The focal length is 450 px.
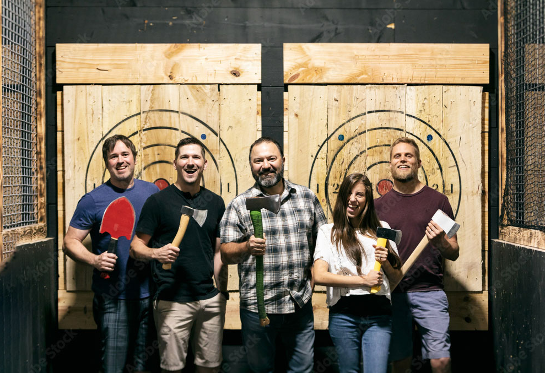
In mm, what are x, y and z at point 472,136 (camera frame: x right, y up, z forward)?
(1712, 424, 3831)

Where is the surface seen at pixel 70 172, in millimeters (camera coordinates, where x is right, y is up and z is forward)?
(-1711, 117, 3794)

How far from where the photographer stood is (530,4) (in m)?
3.62

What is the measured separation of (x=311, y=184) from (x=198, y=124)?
3.58ft

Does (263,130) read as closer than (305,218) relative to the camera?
No

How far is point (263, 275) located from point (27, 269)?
6.20ft

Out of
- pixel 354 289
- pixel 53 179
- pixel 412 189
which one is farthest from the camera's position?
pixel 53 179

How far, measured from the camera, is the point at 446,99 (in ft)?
12.6

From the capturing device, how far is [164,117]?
3814mm

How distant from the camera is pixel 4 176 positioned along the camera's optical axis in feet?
10.9

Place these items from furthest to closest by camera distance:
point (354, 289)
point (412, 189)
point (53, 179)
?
point (53, 179), point (412, 189), point (354, 289)

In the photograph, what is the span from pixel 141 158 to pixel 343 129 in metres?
1.74

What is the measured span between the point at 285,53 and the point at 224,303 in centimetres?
211

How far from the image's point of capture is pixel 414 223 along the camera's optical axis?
10.4ft

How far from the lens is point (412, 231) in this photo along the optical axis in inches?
124

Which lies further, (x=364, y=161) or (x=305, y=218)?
(x=364, y=161)

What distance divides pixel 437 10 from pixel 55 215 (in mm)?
3799

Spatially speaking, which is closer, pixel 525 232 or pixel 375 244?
pixel 375 244

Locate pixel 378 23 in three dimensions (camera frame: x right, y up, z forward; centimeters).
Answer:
(94, 143, 394)

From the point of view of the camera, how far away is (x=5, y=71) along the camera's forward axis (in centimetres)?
336

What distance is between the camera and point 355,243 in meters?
2.68

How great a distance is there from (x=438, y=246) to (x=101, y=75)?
3.01m

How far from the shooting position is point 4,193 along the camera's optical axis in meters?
3.32
